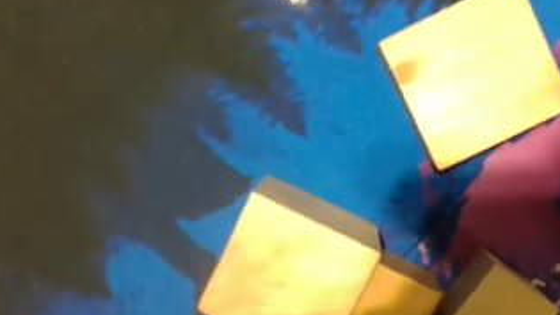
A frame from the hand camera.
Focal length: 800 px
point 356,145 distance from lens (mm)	323
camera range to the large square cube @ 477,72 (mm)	270
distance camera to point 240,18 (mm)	321
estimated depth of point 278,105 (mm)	324
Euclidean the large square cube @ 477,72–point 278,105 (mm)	87
